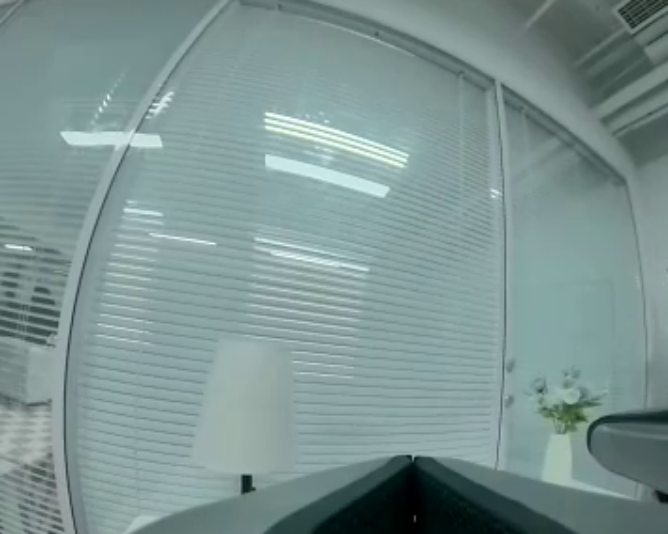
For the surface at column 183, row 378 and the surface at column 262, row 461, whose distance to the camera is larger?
the surface at column 183, row 378

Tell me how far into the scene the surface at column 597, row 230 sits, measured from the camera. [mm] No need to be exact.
about 955mm

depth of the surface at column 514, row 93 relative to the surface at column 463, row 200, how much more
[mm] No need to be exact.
about 217mm

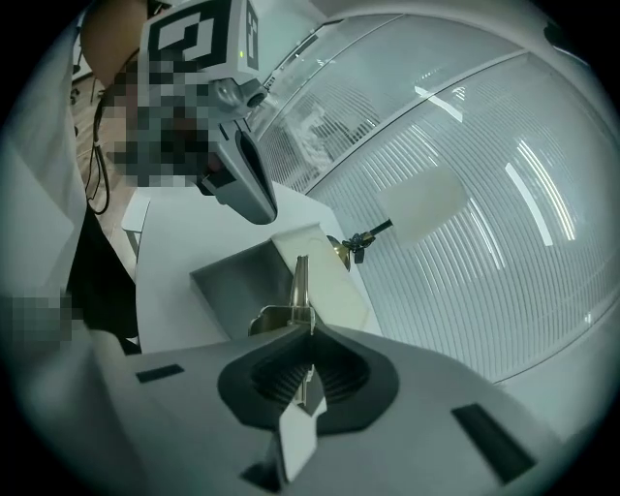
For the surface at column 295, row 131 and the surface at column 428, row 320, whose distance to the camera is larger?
the surface at column 295, row 131

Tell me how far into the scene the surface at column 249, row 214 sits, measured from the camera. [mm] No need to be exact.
about 129mm

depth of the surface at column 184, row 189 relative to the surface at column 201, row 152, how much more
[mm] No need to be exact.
about 135mm

